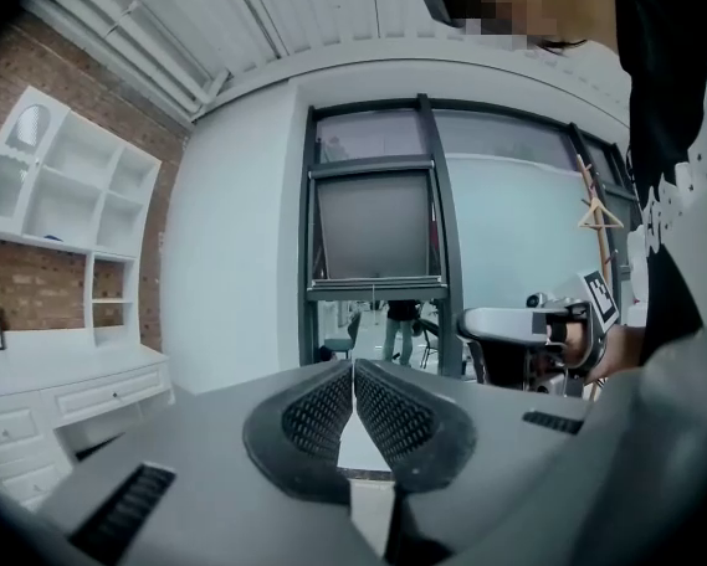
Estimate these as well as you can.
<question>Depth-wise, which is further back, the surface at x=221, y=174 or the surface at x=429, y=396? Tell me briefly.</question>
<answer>The surface at x=221, y=174, I'd say.</answer>
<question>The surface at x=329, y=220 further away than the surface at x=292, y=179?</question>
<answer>Yes</answer>
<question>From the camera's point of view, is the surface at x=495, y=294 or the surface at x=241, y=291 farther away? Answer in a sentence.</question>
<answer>My answer is the surface at x=495, y=294.</answer>
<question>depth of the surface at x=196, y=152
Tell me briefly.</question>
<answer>Estimated at 1084 mm.</answer>
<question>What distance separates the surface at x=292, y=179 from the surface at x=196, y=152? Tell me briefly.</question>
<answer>Just about 1064 mm.</answer>
